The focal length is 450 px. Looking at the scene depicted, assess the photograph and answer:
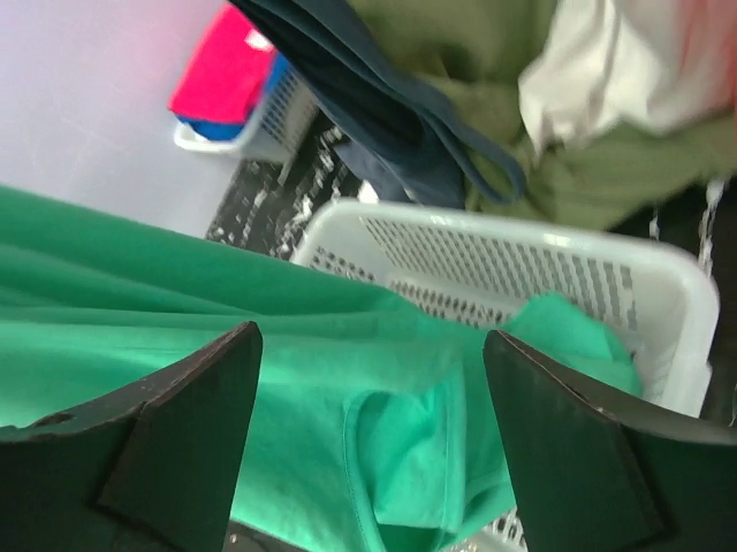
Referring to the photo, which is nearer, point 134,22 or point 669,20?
point 669,20

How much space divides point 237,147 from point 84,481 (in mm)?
641

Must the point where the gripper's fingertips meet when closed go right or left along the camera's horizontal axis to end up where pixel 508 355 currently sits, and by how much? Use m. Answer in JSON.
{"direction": "right", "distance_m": 0.039}

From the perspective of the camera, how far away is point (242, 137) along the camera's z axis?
63.3cm

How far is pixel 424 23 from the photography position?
25.2 centimetres

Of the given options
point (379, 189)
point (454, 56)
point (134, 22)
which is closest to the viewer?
point (454, 56)

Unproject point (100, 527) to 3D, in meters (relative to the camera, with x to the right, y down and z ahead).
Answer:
(-0.041, 0.037, 0.067)

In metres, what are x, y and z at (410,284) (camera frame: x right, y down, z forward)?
(0.041, 0.004, 0.490)

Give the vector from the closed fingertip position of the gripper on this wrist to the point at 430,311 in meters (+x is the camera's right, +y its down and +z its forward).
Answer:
(0.060, 0.012, 0.314)

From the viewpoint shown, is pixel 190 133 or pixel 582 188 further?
pixel 190 133

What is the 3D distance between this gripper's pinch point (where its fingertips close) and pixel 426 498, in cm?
17.9

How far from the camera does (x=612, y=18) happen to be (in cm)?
34.0

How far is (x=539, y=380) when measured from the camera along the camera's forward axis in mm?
102

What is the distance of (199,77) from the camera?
0.731 metres

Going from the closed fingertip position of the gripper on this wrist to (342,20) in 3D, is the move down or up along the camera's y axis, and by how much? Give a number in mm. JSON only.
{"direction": "up", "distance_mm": 142}

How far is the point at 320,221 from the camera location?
0.461 metres

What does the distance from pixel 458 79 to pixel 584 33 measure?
0.379 ft

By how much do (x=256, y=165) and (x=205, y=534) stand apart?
754mm

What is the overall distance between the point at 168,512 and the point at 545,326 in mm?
307

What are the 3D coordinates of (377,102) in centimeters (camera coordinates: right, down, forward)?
(0.2, -11.0, 27.8)

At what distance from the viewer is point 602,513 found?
7.3 centimetres

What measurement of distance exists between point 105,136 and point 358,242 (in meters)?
0.519

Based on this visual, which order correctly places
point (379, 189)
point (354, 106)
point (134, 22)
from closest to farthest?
point (354, 106), point (379, 189), point (134, 22)

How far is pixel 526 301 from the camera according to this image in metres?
0.394

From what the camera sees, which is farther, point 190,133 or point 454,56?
point 190,133

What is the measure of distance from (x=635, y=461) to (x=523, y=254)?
28.2 centimetres

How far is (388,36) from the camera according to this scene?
23.7cm
